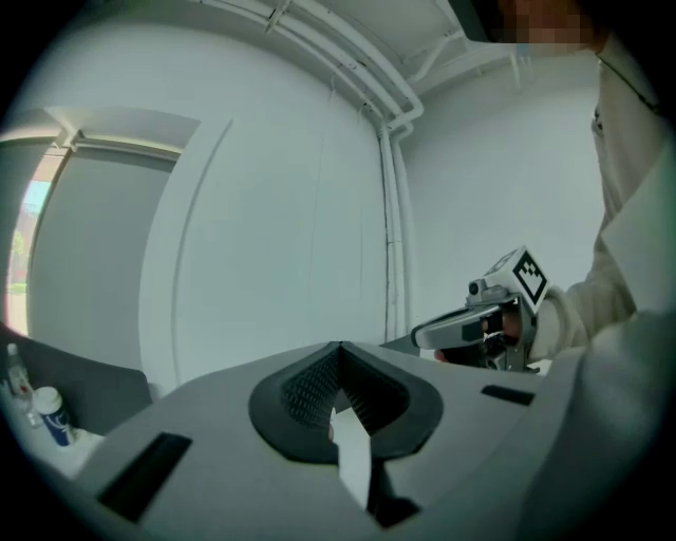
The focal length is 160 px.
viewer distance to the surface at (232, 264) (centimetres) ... 45
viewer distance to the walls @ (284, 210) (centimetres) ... 59
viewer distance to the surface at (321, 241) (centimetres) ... 69
